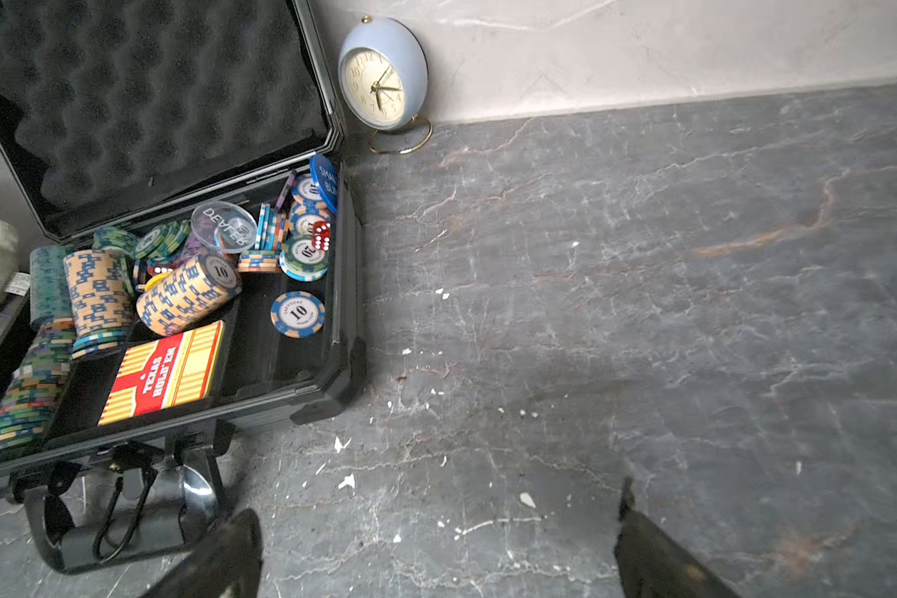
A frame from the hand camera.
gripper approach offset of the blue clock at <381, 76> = 34.6 centimetres
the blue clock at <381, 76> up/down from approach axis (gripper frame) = up 12.9 centimetres
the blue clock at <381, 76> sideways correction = left 6.7 centimetres
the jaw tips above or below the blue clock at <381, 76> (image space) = below
